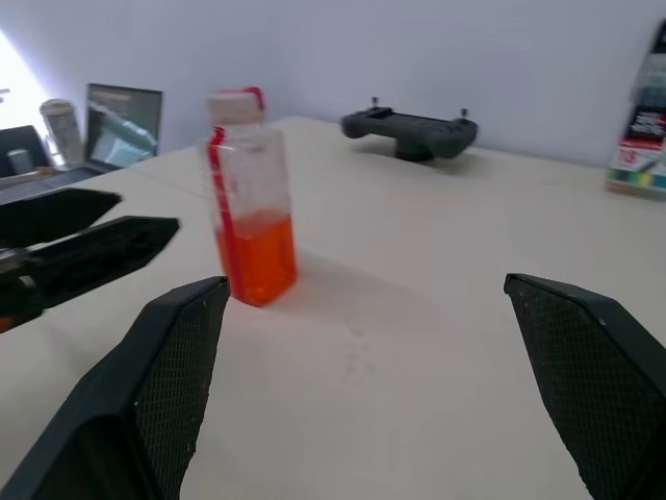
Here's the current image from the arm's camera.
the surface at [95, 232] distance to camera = 198 millimeters
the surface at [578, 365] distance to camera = 75 millimeters
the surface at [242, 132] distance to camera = 288 millimeters
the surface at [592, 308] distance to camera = 74 millimeters
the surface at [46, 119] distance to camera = 1060 millimeters
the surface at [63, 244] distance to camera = 190 millimeters
